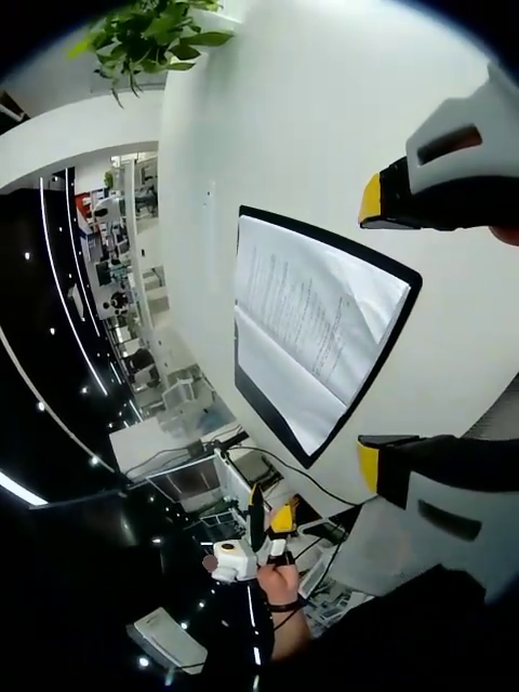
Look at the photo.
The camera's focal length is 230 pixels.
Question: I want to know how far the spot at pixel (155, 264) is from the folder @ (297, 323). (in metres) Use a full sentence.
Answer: The vector from the spot at pixel (155, 264) to the folder @ (297, 323) has a length of 2.327 metres.

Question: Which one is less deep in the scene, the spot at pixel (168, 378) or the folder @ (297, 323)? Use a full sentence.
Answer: Out of the spot at pixel (168, 378) and the folder @ (297, 323), closest to the camera is the folder @ (297, 323).

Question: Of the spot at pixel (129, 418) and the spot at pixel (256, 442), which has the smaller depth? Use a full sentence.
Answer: Looking at the spot at pixel (129, 418) and the spot at pixel (256, 442), what sits nearer the lens is the spot at pixel (256, 442).

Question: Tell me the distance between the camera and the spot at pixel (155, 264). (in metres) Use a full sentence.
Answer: The spot at pixel (155, 264) appears at a camera distance of 2.159 metres.

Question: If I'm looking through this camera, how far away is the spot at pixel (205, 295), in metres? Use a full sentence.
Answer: The camera sees the spot at pixel (205, 295) at a depth of 0.632 metres.

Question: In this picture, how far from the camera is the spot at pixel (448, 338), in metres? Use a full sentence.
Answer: The distance between the lens and the spot at pixel (448, 338) is 0.163 metres.

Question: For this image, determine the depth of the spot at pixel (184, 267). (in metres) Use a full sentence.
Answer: The spot at pixel (184, 267) is at a depth of 0.724 metres.

